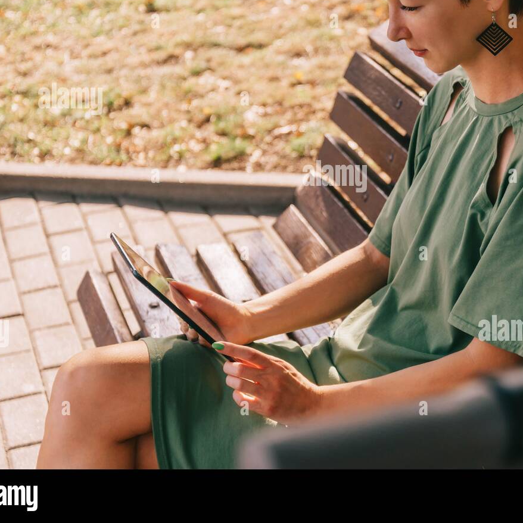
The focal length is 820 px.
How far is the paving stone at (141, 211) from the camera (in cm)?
451.6
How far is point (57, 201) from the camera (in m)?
4.609
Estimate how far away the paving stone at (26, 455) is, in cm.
300.8
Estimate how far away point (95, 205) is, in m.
4.559
